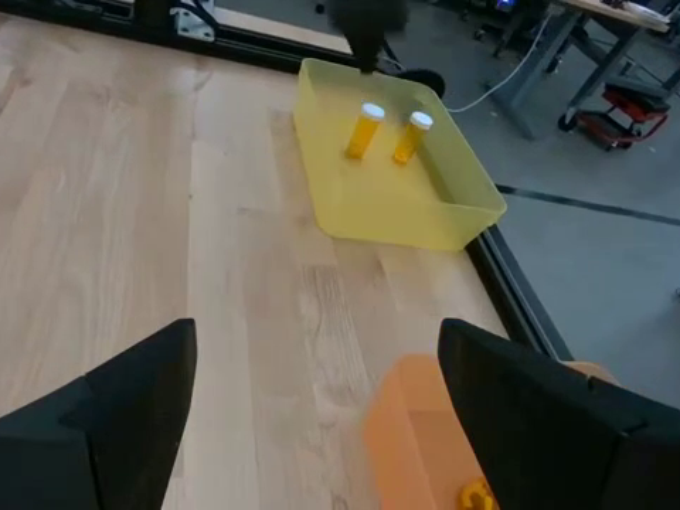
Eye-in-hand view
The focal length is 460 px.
Based on the image, should the gripper go left or right to approach the yellow bin at (376,214)?
Right.
quick one: gripper goes right, does it move toward the orange bin at (438,446)? (Y/N)
Y.
To land on the yellow bin at (376,214), should the orange bin at (438,446) move up or down on screen?
Up.
Quick check: if the gripper pushes 9 inches straight ahead, do the fingertips stop short of the yellow bin at (376,214)? (Y/N)
Y.
